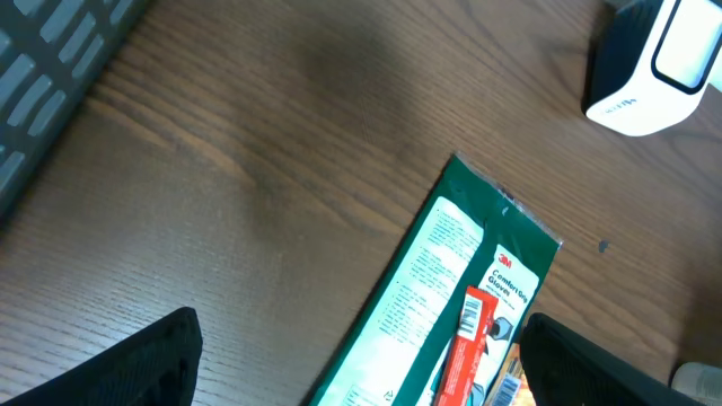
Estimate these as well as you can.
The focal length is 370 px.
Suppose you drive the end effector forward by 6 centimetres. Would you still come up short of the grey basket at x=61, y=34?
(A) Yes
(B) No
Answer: A
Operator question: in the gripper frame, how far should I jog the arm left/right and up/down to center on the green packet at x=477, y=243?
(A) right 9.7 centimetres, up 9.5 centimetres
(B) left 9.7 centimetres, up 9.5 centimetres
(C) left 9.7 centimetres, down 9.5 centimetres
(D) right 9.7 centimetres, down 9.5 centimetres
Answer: D
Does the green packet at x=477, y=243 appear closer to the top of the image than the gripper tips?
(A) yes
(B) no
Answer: A
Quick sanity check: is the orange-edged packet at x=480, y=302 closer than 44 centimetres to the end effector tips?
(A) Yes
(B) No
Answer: A
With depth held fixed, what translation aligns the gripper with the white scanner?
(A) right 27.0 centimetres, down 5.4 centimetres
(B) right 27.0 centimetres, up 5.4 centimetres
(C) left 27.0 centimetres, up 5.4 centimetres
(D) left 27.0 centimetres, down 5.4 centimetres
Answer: B
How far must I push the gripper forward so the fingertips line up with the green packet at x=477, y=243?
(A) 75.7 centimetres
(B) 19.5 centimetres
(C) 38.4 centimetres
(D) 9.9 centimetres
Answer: B
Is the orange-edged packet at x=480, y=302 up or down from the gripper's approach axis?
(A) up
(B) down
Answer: B
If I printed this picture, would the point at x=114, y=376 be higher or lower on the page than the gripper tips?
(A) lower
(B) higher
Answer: A
